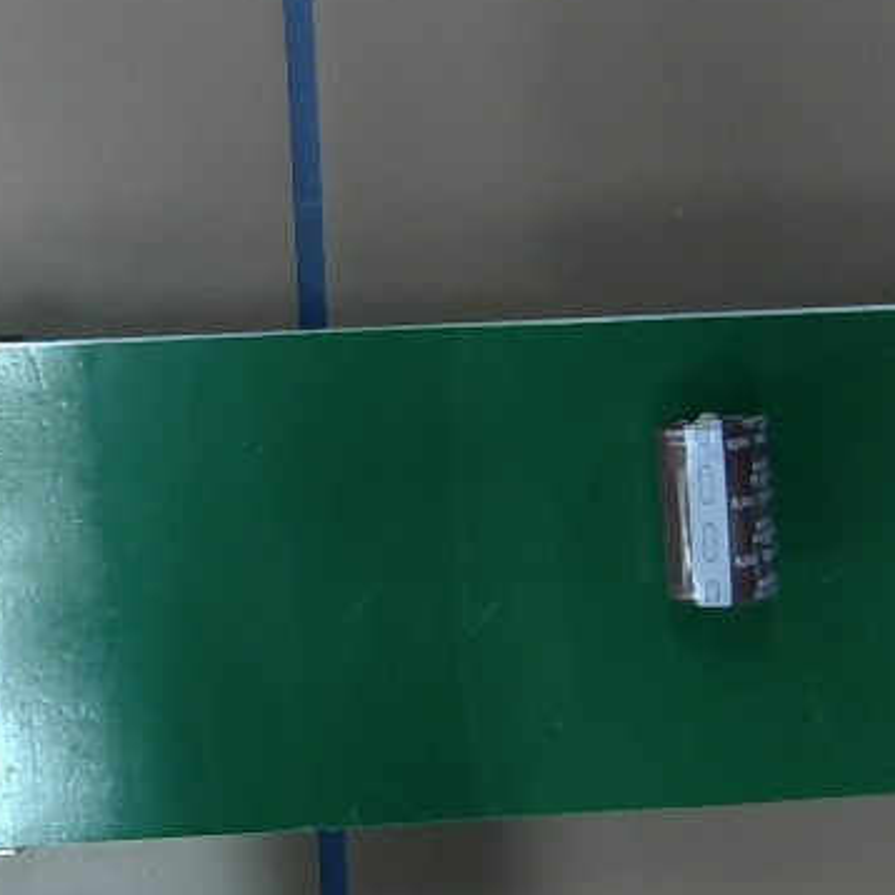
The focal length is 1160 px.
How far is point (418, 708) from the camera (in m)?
0.352
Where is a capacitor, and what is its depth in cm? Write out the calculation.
Position in the image: (718, 523)
Edges: (711, 413), (724, 605)
Size in pixels = √((724 - 711)² + (605 - 413)²) = 192 px
True size ≈ 5.6 cm
Distance from the camera = focal length × true size / size in pixels = 1160 × 5.6 / 192 = 33.8 cm
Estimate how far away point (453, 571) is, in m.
0.348
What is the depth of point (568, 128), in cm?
39.9
